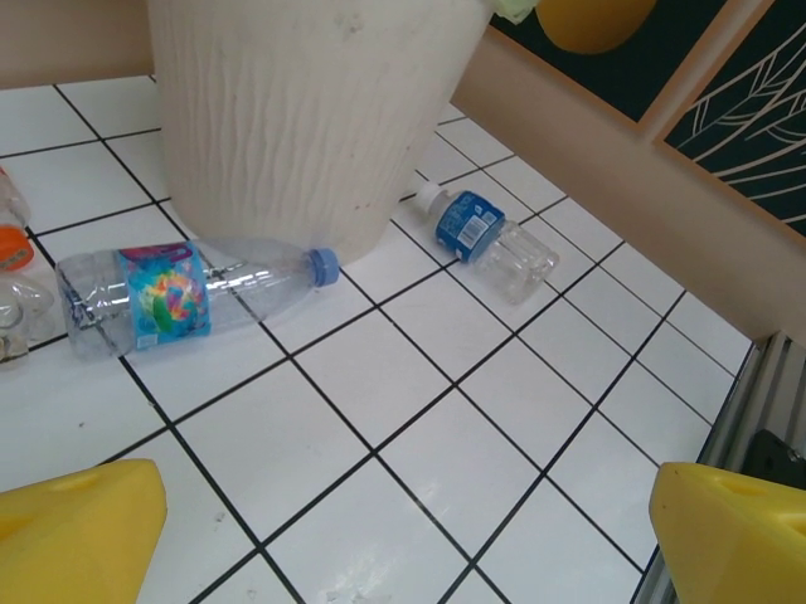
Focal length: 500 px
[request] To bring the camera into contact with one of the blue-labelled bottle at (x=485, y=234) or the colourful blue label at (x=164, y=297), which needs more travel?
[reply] the blue-labelled bottle
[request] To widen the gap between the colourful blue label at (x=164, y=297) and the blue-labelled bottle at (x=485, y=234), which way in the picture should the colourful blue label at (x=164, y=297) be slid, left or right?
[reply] left
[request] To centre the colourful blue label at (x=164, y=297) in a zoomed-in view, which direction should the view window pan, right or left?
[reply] left
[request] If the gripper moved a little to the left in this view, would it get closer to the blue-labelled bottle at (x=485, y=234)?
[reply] no
